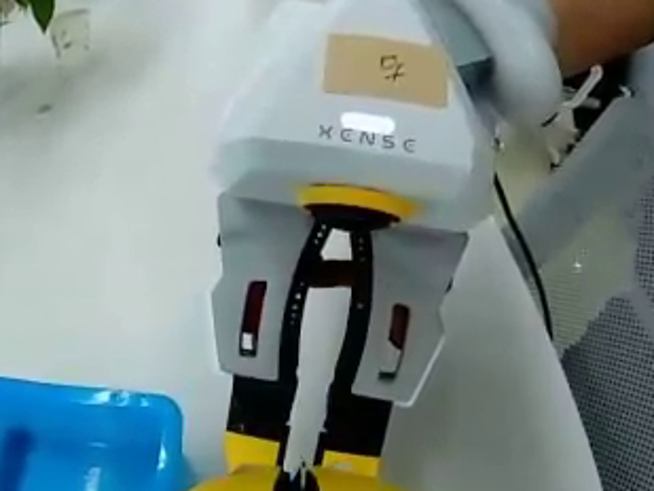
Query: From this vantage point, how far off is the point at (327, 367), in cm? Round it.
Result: 25 centimeters
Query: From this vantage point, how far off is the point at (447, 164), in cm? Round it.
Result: 8 centimeters
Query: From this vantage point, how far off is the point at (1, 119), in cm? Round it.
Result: 45 centimeters
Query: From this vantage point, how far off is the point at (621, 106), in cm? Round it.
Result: 27 centimeters
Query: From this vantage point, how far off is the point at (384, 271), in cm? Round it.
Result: 15 centimeters
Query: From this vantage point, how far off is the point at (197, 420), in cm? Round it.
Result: 22 centimeters
